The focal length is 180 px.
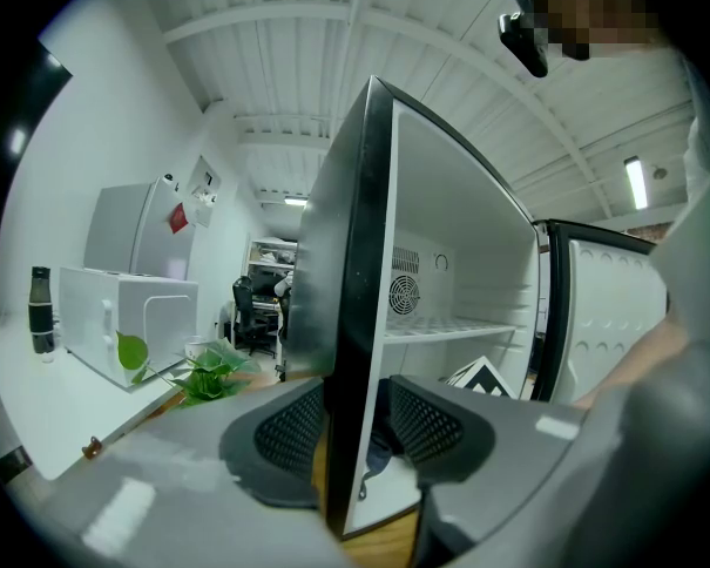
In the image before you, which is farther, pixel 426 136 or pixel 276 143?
pixel 276 143

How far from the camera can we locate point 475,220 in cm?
27.0

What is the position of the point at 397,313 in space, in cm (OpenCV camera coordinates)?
(8.5, 6.0, 34.8)

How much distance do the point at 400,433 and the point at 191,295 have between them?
0.665 m

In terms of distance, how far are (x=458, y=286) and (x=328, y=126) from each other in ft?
7.642

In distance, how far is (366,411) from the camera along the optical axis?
9.3 cm

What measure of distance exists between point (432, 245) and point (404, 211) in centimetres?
16.0

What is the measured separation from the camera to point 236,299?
2.242 metres

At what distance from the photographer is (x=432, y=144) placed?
0.141 meters

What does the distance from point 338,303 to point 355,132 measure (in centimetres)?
12.6

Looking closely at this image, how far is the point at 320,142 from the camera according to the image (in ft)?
6.109

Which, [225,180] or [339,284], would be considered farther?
[225,180]

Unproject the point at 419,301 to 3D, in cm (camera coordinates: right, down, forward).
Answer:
(14.5, 3.8, 38.3)

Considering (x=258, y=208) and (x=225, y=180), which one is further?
(x=258, y=208)

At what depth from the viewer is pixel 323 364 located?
0.103m

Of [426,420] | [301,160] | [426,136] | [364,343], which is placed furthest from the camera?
[301,160]

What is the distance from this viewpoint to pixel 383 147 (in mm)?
98

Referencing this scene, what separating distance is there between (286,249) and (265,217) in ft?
3.297

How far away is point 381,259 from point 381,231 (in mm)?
16

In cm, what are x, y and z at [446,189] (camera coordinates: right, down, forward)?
(12.3, -12.9, 20.8)

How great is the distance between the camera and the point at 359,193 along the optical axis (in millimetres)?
96

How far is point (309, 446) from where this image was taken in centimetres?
7.0

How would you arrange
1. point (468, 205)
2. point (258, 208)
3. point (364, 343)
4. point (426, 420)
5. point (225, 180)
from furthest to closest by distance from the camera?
point (258, 208), point (225, 180), point (468, 205), point (364, 343), point (426, 420)
